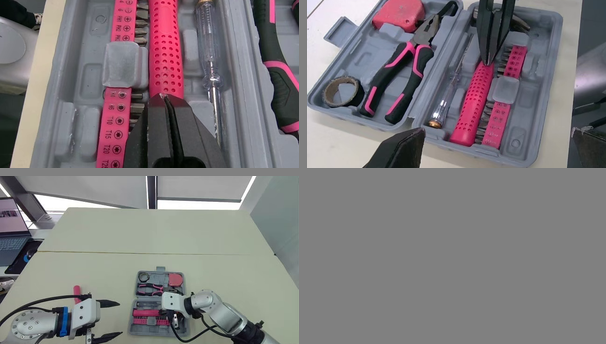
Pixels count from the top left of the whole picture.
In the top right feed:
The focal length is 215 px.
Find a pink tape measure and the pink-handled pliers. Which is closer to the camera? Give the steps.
Pink tape measure: at (393, 16), depth ~ 27.3 cm
Pink-handled pliers: at (419, 66), depth ~ 23.6 cm
Comparison: 23.6 < 27.3
Closer to the camera: pink-handled pliers
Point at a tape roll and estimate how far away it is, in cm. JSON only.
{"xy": [342, 90], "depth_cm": 23.7}
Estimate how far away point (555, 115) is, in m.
0.216
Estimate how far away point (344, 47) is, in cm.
25.0
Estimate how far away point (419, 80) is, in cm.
23.1
